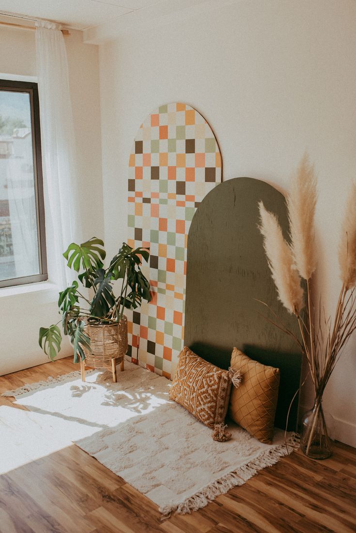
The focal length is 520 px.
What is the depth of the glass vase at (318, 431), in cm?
265.2
